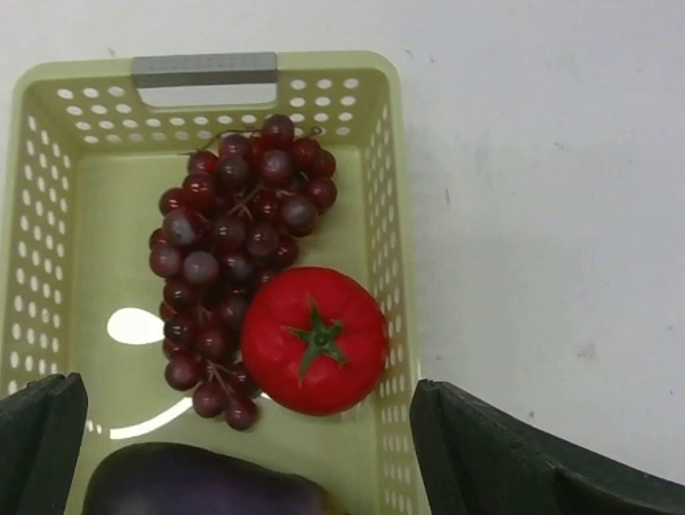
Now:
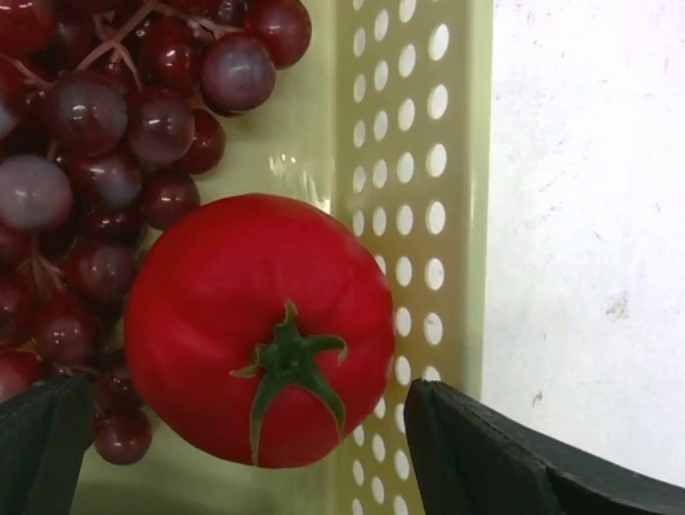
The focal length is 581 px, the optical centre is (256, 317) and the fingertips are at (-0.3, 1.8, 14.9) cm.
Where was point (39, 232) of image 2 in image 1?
[202, 292]
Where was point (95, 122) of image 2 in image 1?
[229, 234]
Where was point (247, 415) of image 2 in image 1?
[297, 370]
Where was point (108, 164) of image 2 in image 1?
[236, 257]
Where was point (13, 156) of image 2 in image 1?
[194, 251]
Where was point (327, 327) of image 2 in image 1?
[337, 320]
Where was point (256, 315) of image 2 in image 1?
[302, 315]
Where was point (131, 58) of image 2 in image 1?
[249, 210]
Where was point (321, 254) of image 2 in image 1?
[333, 285]
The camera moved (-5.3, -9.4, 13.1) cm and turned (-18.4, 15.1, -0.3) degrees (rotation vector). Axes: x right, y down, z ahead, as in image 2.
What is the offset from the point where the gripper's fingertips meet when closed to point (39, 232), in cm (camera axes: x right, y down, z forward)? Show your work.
Match in image 1: (202, 292)
Lens distortion: small
With the camera's turn undone = (202, 292) rotated by (18.4, -15.1, 0.3) degrees = (29, 85)
Shift in y = 85 - 232 = -147 px
Pixels from centre = 85 - 317 = -232 px
Depth = (focal length * move down - pixels from centre * move ahead) / shift = (581 * (-9.4) - (-232) * 13.1) / (-147) = (-5461.4 - (-3039.2)) / (-147) = -2422.2 / (-147) = 16.5 cm
Right of the camera = (x - centre x) * depth / focal length = (39 - 256) * 16.5 / 581 = -6.2 cm
Down from the camera = (y - centre y) * depth / focal length = (232 - 317) * 16.5 / 581 = -2.4 cm
From the fingertips = (right, down, depth) - fingertips = (-6.2, -2.4, 16.5) - (-0.3, 1.8, 14.9) = (-5.9, -4.2, 1.6) cm
Between the fingers? no
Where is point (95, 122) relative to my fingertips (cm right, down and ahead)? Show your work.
Match in image 1: (229, 234)
Lens distortion: small
With the camera's turn undone = (229, 234) rotated by (18.4, -15.1, 0.3) degrees = (57, 15)
Shift in y = 15 - 122 = -107 px
Pixels from centre = 15 - 317 = -302 px
Depth = (focal length * move down - pixels from centre * move ahead) / shift = (581 * (-9.4) - (-302) * 13.1) / (-107) = (-5461.4 - (-3956.2)) / (-107) = -1505.2 / (-107) = 14.1 cm
Right of the camera = (x - centre x) * depth / focal length = (95 - 256) * 14.1 / 581 = -3.9 cm
Down from the camera = (y - centre y) * depth / focal length = (122 - 317) * 14.1 / 581 = -4.7 cm
From the fingertips = (right, down, depth) - fingertips = (-3.9, -4.7, 14.1) - (-0.3, 1.8, 14.9) = (-3.6, -6.5, -0.8) cm
Between the fingers? no
